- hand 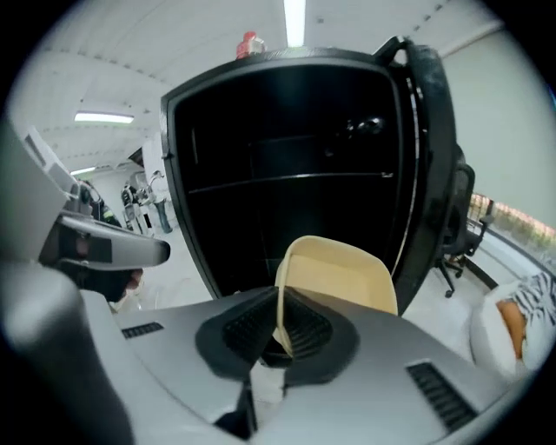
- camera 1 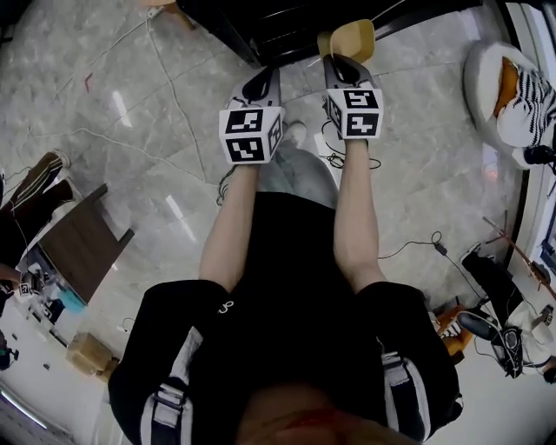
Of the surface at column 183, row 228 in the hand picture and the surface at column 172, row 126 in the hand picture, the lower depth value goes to the surface at column 172, row 126 in the hand picture.
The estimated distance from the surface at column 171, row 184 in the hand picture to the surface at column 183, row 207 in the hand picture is 0.04 m.
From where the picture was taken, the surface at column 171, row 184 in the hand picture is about 0.18 m away.
